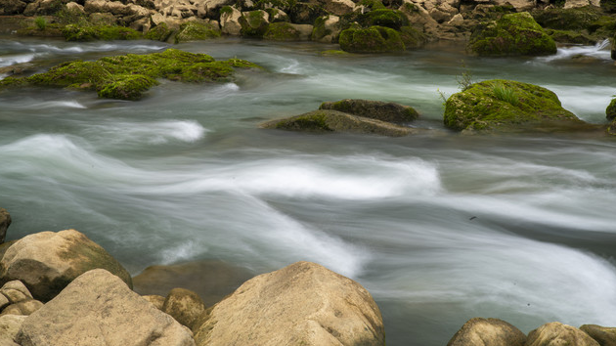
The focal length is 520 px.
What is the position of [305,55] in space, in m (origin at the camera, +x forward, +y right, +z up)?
(17.12, -0.08, 3.84)

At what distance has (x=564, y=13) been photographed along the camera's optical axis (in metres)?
20.3

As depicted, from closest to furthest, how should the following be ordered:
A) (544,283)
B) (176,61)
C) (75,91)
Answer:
1. (544,283)
2. (75,91)
3. (176,61)

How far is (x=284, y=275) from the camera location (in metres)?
3.13

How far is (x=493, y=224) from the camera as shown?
5.25m

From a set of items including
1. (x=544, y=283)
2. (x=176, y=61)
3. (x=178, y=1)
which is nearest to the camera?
(x=544, y=283)

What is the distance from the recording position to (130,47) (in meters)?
19.3

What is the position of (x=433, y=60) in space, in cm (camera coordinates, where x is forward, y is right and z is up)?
(1628, 390, 350)

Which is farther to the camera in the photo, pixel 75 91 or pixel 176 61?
pixel 176 61

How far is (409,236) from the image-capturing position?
5.14m

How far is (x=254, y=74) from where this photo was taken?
1272cm

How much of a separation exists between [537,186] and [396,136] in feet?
7.73

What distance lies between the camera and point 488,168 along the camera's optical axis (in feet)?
21.8

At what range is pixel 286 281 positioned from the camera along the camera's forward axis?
3063 mm

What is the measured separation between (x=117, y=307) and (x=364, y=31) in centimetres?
1642

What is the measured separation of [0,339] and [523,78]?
42.5ft

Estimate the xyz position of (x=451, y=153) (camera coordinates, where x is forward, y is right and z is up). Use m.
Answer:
(7.17, 1.96, 0.26)

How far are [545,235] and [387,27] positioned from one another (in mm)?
15487

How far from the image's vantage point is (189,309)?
3395 millimetres

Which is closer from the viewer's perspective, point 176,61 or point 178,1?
point 176,61

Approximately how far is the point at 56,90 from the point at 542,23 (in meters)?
17.8

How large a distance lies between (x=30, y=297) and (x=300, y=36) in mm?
19110

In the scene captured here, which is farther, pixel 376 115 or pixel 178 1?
pixel 178 1
